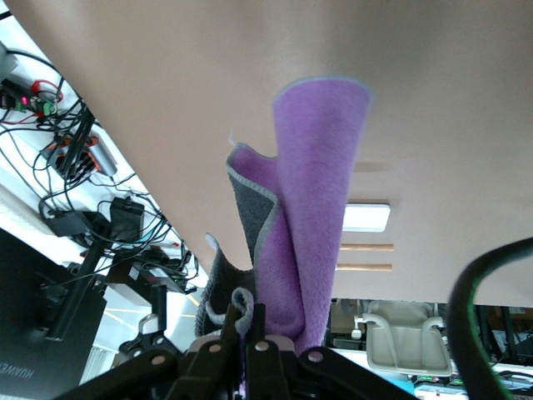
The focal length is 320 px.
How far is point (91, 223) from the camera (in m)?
0.881
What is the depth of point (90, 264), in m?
0.935
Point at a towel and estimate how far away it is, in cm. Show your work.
Pixel: (291, 195)
Opposite edges: (235, 199), (342, 220)
Size in the image = √((342 − 235)² + (220 − 199)²) = 109 px
Physical size ≈ 6.7 cm
Distance = focal length × physical size / size in the image = 320 × 6.7 / 109 = 19.7 cm
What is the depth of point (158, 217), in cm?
85.6
